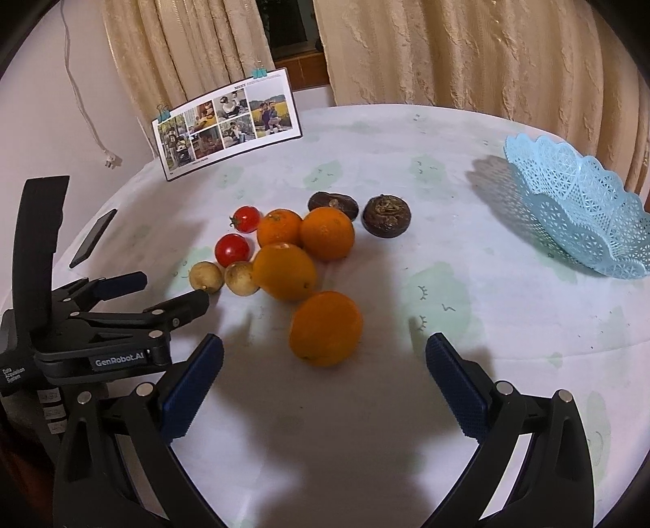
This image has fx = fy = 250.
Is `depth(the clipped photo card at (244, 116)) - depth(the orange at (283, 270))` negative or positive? Positive.
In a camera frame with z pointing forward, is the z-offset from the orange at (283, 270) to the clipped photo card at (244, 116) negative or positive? Positive.
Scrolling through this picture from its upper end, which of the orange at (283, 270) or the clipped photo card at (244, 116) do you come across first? The clipped photo card.
